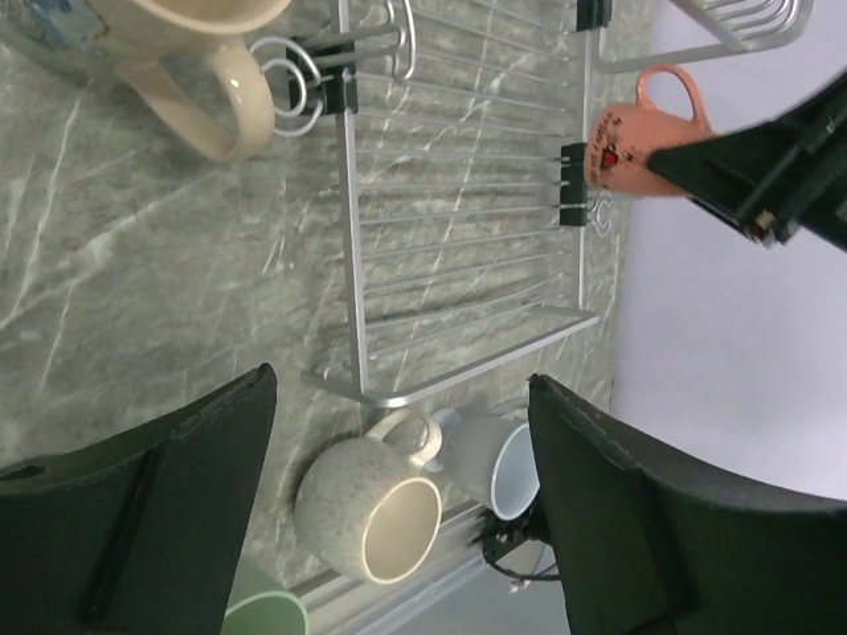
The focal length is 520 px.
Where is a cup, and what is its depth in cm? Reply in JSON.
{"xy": [365, 508], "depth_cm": 34.0}
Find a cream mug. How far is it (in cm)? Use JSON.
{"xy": [119, 39], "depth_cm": 18.9}
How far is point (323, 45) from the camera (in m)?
0.285
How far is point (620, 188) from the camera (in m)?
0.402
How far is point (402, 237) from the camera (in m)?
0.441
